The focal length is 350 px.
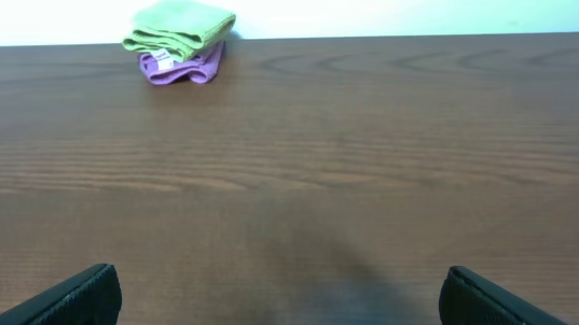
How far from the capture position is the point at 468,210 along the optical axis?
30.6 centimetres

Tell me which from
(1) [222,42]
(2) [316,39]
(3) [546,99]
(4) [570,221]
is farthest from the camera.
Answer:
(2) [316,39]

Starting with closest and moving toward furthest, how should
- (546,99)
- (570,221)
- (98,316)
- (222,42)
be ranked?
(98,316), (570,221), (546,99), (222,42)

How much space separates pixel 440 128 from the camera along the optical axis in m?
0.40

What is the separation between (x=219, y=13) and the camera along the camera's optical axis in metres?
0.53

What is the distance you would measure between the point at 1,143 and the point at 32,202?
0.13 meters

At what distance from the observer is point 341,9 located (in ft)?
1.93

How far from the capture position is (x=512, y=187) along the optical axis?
1.068 feet

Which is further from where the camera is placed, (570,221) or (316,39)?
(316,39)

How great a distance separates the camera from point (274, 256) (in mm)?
271

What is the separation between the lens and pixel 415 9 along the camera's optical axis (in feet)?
1.94

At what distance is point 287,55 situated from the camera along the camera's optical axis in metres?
0.54

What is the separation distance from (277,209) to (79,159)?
0.730 ft

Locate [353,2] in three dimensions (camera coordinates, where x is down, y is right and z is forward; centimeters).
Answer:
(-26.7, 10.5, 58.3)

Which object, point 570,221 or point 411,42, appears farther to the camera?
point 411,42

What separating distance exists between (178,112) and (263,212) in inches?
7.73

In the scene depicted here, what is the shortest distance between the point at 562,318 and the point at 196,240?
262 millimetres

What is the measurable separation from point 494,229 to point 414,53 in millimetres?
341

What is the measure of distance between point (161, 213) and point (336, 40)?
0.42 meters

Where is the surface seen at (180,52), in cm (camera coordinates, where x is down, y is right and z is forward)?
(-14.4, -14.2, 44.8)

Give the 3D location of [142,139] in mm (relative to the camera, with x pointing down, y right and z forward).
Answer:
(-26, -164, 385)

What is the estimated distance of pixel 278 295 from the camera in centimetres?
24.8

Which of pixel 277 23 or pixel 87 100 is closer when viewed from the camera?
pixel 87 100
